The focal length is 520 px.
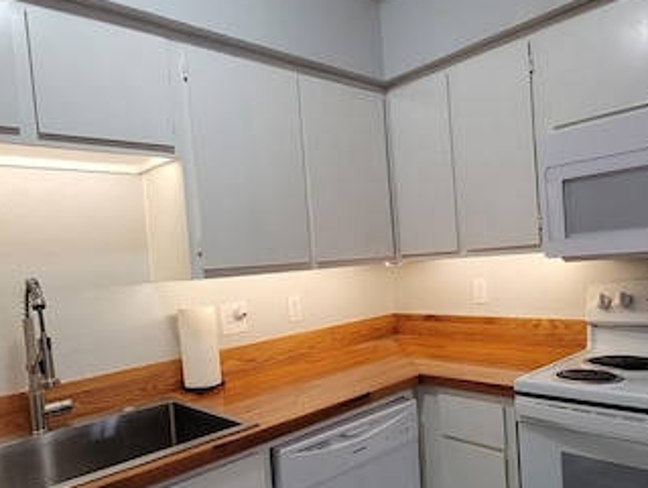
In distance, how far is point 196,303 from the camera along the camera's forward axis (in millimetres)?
1959

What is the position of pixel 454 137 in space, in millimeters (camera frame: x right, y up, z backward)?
(510, 399, -2041)

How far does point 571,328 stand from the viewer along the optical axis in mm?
1966

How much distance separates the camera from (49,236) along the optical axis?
164 centimetres

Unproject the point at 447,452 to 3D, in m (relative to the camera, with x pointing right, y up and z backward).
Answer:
(0.45, -0.75, -1.77)

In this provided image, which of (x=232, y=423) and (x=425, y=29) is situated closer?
(x=232, y=423)

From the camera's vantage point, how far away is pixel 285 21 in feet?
6.30

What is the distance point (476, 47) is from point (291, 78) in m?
0.69

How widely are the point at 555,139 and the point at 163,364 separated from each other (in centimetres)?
151

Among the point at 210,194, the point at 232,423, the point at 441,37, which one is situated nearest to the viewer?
the point at 232,423

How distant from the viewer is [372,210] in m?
2.18

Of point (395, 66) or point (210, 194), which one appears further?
point (395, 66)

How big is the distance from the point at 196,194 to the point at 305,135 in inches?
20.6

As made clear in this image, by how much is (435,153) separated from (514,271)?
606 millimetres

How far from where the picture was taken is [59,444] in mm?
1460

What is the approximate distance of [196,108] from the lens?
5.47ft

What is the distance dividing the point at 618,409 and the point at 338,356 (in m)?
1.21

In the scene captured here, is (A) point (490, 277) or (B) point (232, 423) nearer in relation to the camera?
(B) point (232, 423)

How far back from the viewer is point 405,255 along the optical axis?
2.24m

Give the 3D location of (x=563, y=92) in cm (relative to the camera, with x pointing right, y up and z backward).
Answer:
(78, 48, -172)

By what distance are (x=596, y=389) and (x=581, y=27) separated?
1126 mm

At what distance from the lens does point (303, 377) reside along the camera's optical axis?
1969 millimetres

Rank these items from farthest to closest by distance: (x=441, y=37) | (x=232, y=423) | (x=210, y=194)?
(x=441, y=37)
(x=210, y=194)
(x=232, y=423)
